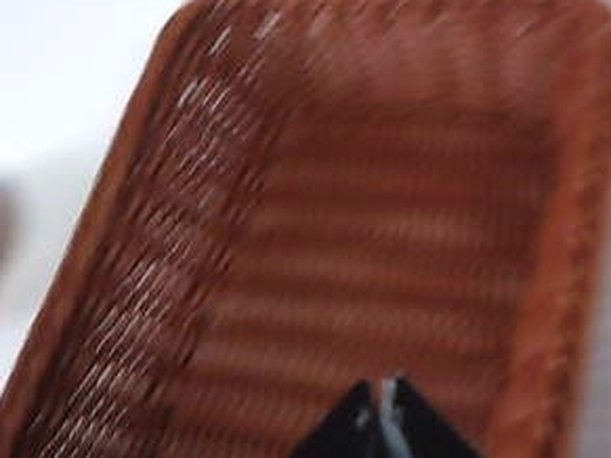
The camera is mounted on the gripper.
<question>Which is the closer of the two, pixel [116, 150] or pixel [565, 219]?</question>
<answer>pixel [565, 219]</answer>
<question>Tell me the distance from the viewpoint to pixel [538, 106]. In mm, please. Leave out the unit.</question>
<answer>384</answer>
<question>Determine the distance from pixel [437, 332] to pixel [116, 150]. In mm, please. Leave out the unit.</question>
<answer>145</answer>
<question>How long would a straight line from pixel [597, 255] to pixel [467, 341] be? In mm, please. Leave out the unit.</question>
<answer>75</answer>
